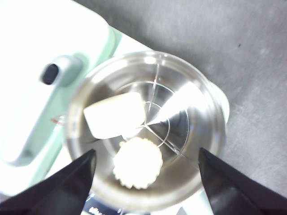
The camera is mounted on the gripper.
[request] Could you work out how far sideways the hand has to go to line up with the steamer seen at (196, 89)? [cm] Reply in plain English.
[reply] 4.6 cm to the right to line up with the steamer seen at (196, 89).
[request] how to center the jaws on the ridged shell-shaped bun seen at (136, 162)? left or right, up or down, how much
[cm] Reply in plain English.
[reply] 1.2 cm to the left and 6.3 cm down should do it.
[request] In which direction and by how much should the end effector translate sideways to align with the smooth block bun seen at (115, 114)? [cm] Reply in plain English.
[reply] For the smooth block bun seen at (115, 114): 3.2 cm to the left.
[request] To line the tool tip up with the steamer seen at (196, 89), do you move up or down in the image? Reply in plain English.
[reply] Up, as the camera sees it.
